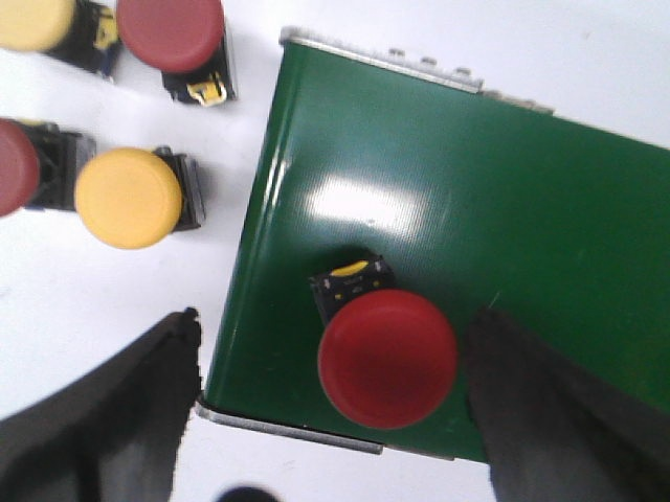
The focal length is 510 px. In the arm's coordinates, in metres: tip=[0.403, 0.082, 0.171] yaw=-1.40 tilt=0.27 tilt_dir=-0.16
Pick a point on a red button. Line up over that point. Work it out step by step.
Red button: pixel (387, 350)
Where the gripper would land: (311, 297)
Offset right in the image ≈ 0.021 m
Offset up in the image ≈ -0.008 m
Image right, in the arm's axes = (cos(yaw), sin(yaw)) = (cos(-1.40), sin(-1.40)) = (0.170, -0.985)
Image up, in the arm's axes = (-sin(yaw), cos(yaw)) = (0.985, 0.170)
Move = offset right × image right + offset up × image up = 0.021 × (0.170, -0.985) + (-0.008) × (0.985, 0.170) = (-0.004, -0.022) m
Goal = tip + move = (0.403, 0.082) + (-0.004, -0.022) = (0.399, 0.060) m
Distance to move = √((-0.004)² + (-0.022)²) = 0.022 m
Lined up to begin with (within 0.02 m)? 0.022 ≥ 0.02, so no
